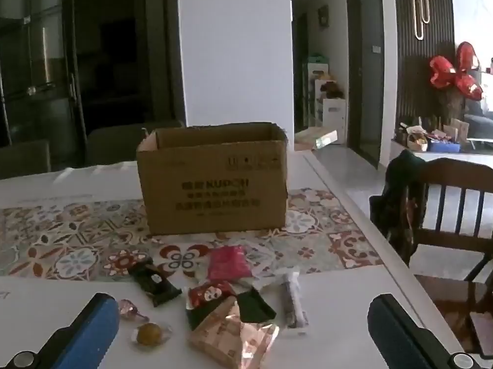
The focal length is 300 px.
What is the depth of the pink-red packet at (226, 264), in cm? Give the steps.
Physical size ~ 5.4 cm
Opposite edges: (208, 264), (248, 264)
Size in pixels = 248 - 208 = 40 px
Depth = focal length * physical size / size in pixels = 300 * 5.4 / 40 = 40.5 cm
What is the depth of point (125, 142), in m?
0.95
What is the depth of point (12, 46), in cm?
137.2
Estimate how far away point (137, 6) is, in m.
1.46
